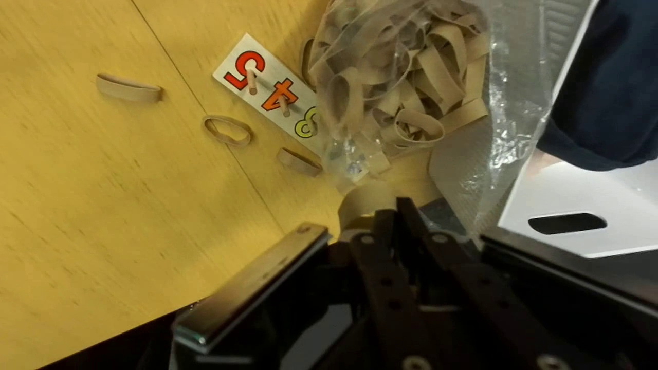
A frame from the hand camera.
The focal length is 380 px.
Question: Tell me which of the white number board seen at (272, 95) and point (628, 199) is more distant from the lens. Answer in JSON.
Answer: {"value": "point (628, 199)"}

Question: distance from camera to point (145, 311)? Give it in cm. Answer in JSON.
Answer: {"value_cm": 54.0}

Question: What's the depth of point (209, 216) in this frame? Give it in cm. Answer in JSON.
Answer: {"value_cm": 46.8}

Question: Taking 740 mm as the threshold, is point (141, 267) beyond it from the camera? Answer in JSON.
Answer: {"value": false}

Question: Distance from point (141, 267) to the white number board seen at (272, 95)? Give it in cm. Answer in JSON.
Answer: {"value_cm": 29.4}

